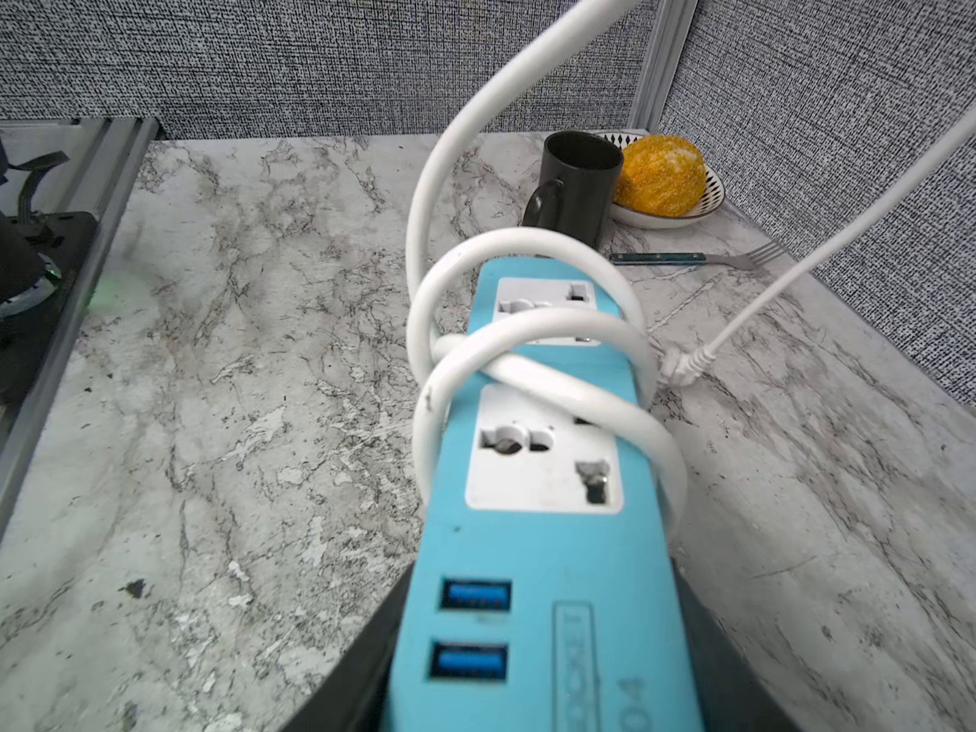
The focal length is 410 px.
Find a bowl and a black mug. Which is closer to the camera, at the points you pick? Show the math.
Bowl: pixel (712, 199), depth ≈ 53.6 cm
Black mug: pixel (578, 184), depth ≈ 40.6 cm
Compare the depths: 40.6 < 53.6
Closer to the camera: black mug
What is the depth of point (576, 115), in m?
0.754
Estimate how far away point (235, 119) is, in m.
0.575
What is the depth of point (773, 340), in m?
0.433
